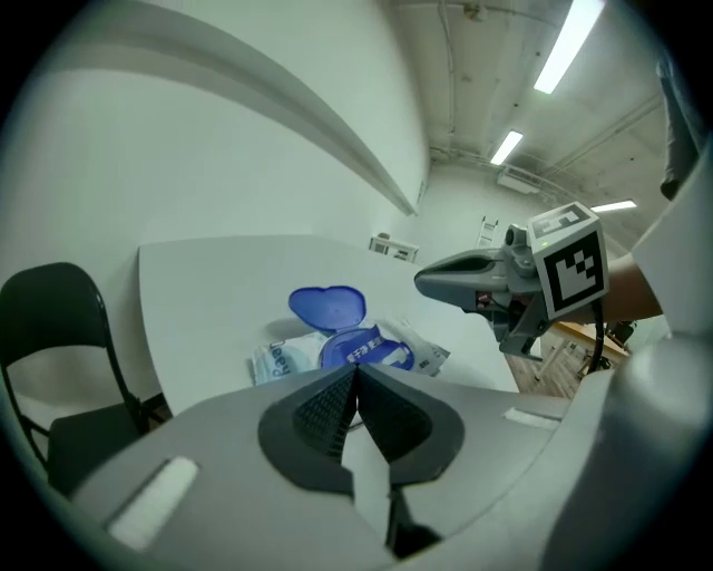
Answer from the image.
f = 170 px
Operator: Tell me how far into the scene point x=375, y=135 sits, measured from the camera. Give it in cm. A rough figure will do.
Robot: 107 centimeters
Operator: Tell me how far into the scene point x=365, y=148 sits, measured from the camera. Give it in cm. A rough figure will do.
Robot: 106 centimeters
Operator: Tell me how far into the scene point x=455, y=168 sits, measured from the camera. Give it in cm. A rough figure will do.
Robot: 343 centimeters
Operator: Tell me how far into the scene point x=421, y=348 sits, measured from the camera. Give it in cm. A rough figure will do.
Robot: 19 centimeters
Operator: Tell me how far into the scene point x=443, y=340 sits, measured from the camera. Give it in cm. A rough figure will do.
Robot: 25 centimeters
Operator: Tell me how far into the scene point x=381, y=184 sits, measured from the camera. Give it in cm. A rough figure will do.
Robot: 181 centimeters
